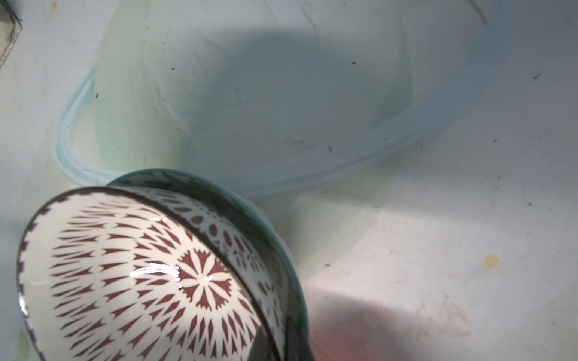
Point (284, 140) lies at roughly 0.14 metres from the camera.
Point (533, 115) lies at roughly 0.12 metres from the camera.
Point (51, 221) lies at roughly 0.09 metres from the camera.
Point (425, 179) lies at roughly 0.13 metres from the camera.
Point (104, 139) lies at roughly 0.17 metres from the camera.
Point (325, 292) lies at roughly 0.15 metres from the camera.
